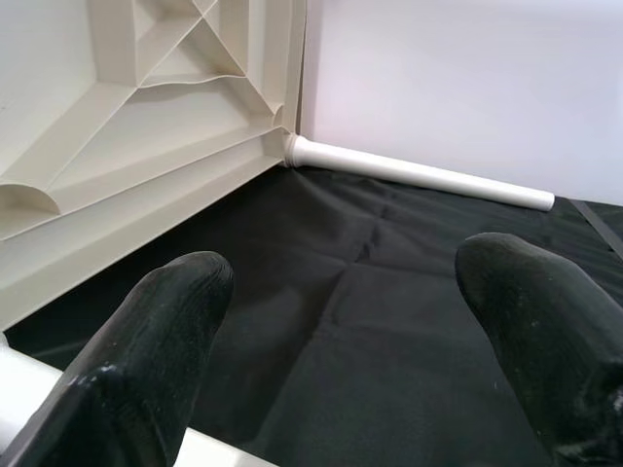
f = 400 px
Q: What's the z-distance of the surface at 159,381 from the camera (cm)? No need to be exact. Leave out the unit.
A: 6
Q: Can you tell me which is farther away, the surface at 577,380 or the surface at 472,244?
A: surface at 472,244
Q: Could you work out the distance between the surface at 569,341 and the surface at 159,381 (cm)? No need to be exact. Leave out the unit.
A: 7
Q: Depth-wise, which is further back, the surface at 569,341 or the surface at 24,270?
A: surface at 24,270
